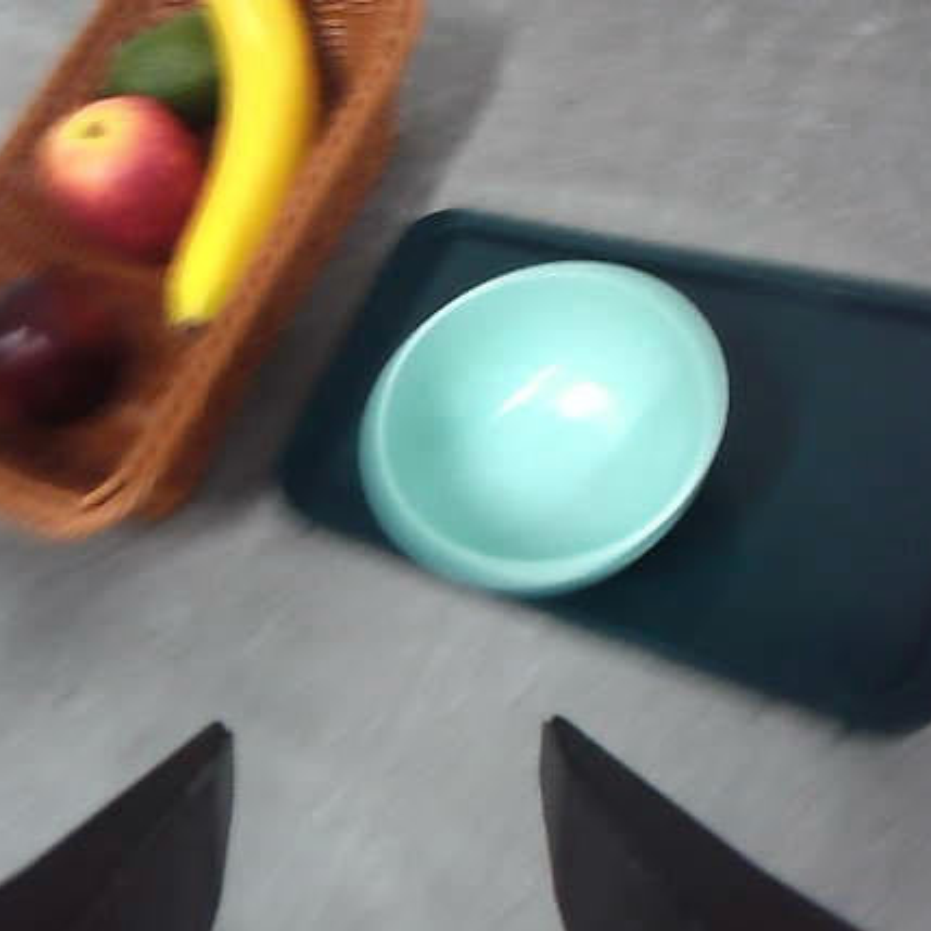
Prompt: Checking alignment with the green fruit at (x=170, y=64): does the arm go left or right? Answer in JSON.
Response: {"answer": "left"}

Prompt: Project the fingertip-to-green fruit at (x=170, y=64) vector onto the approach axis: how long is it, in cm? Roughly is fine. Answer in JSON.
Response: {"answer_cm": 42}

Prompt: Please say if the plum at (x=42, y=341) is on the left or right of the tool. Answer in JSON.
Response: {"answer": "left"}

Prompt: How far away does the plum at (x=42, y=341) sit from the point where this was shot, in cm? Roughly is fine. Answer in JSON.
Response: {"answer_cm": 43}

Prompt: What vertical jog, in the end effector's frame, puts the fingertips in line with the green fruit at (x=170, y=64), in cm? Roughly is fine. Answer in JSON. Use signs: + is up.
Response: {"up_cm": 10}

